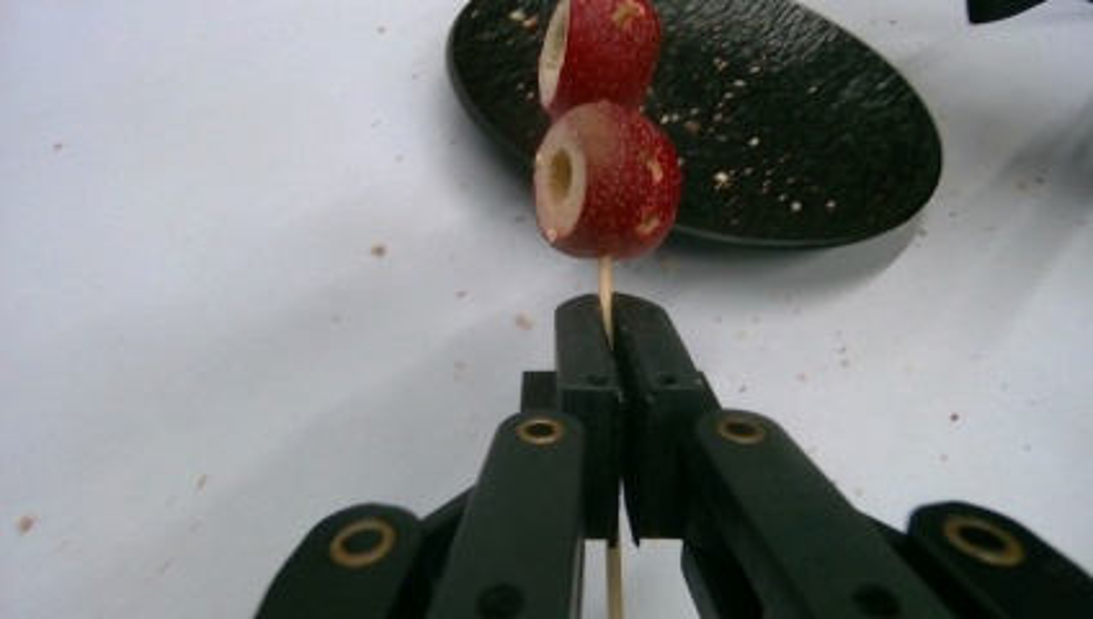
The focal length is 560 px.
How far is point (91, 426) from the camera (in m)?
0.14
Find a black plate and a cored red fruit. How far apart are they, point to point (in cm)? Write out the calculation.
Black plate: pixel (795, 122), depth ≈ 24.6 cm
Cored red fruit: pixel (604, 158), depth ≈ 8.2 cm
Gap in the image plane ≈ 11.9 cm
Depth gap = 24.6 - 8.2 = 16.4 cm
Straight-line distance = sqrt(gap in the image plane^2 + depth gap^2) = sqrt(11.9^2 + 16.4^2) = 20.3 cm
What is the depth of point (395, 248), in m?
0.18
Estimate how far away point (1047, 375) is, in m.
0.19
